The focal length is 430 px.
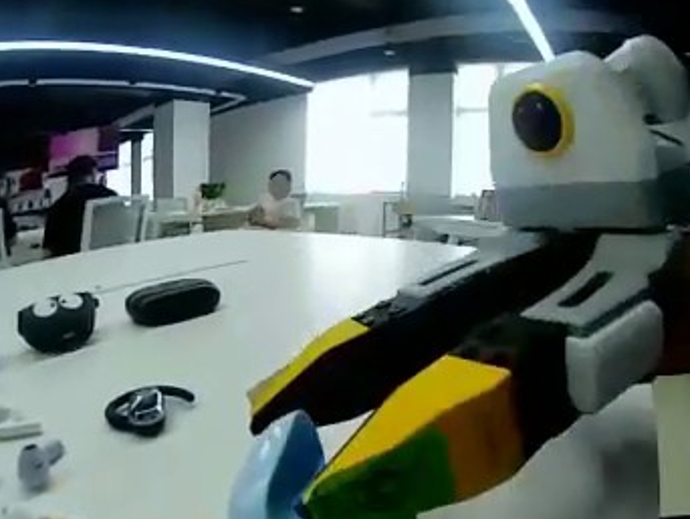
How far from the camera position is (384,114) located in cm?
528.1

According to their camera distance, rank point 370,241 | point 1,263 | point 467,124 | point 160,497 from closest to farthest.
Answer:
point 160,497
point 370,241
point 1,263
point 467,124

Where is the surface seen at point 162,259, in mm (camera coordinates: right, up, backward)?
(-330, 9, -725)

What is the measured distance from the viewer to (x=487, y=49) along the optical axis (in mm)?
4271

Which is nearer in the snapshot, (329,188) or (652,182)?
(652,182)

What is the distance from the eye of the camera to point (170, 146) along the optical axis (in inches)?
237.73

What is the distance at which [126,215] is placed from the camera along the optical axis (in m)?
1.935

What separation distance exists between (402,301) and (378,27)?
183.62 inches

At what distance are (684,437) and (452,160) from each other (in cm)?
397.4

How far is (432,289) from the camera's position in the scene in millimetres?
145

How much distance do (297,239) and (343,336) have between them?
872mm

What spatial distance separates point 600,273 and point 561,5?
4038 mm

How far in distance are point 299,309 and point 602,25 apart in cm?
416.6

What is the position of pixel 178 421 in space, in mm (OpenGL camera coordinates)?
(-83, -76, -187)

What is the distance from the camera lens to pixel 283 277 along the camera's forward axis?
54.1 cm

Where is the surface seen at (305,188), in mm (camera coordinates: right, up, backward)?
(-550, 999, -5929)

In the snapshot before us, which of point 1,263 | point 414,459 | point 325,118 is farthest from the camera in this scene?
point 325,118

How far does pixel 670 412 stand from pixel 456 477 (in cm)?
206.4

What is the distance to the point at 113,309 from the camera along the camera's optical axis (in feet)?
1.291

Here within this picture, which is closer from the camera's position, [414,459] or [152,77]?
[414,459]

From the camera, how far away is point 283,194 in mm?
3761

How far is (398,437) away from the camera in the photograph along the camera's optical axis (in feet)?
0.264

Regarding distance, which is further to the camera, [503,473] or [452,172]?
[452,172]
